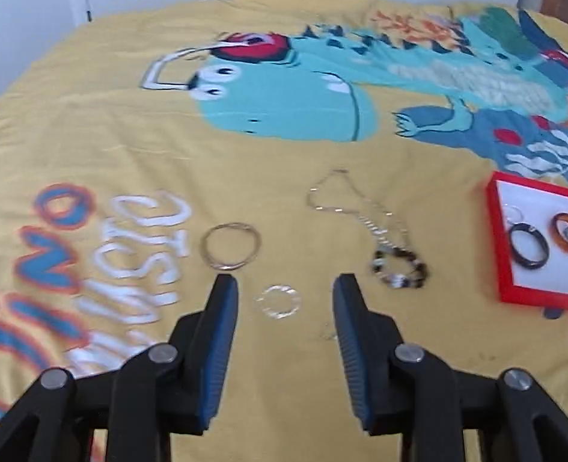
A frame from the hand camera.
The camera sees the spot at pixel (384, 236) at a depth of 0.45 meters.
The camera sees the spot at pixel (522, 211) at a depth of 0.48 meters.
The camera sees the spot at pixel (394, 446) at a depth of 0.29 meters.
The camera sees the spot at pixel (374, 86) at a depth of 0.69 meters.
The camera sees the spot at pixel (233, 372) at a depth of 0.34 meters.
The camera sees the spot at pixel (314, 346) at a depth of 0.36 meters.
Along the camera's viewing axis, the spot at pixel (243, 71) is 0.71 meters out.
